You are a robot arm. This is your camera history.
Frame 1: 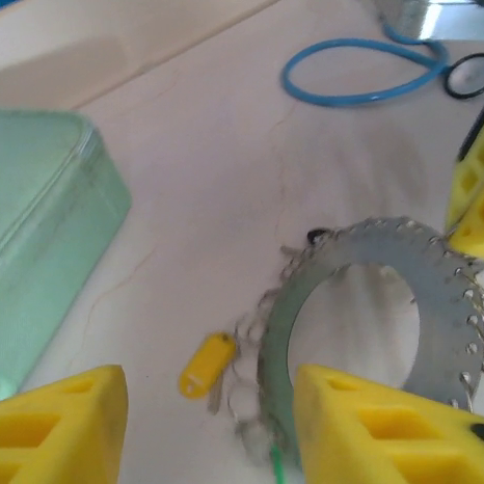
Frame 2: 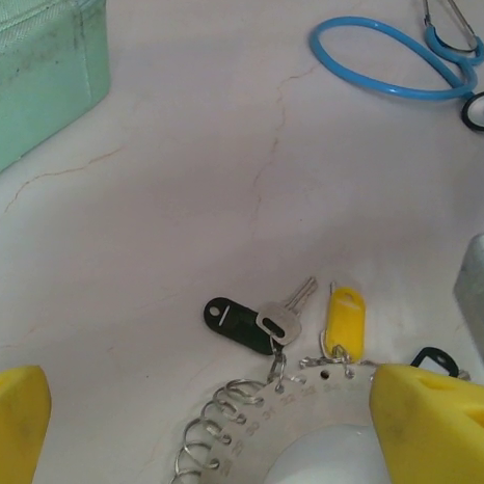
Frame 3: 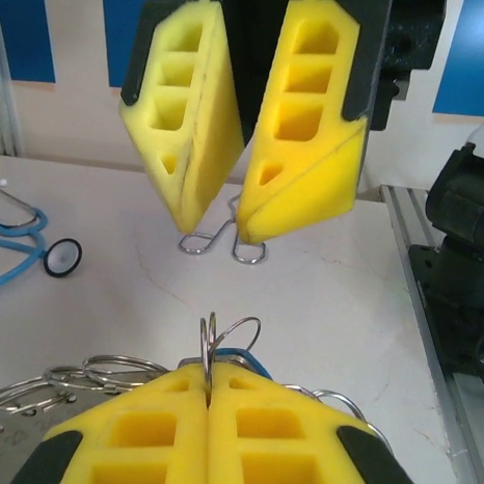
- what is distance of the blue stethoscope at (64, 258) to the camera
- Looks like 0.455 m.
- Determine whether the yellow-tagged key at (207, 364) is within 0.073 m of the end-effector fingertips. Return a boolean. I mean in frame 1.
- False
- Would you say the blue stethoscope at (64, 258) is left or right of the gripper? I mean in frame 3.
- From what I can see, left.
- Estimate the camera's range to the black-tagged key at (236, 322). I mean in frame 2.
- 0.229 m, roughly.
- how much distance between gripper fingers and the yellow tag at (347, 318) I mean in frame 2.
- Something like 0.166 m.
